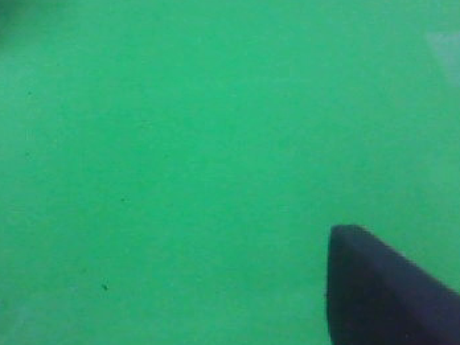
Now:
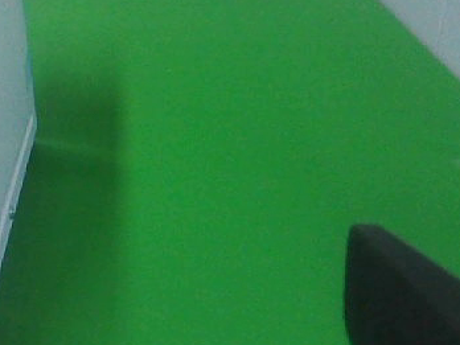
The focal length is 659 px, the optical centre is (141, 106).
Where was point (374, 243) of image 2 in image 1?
on the gripper
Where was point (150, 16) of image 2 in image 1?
out of view
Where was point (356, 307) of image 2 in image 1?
on the gripper
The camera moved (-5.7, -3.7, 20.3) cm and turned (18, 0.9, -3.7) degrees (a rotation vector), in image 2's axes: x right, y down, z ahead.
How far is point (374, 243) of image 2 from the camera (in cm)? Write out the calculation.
In image 1: it moves with the camera, so can't triangulate
Estimated depth: about 10.8 cm
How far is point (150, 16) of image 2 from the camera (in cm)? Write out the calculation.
In image 1: out of view, so can't triangulate
Estimated depth: about 74.2 cm
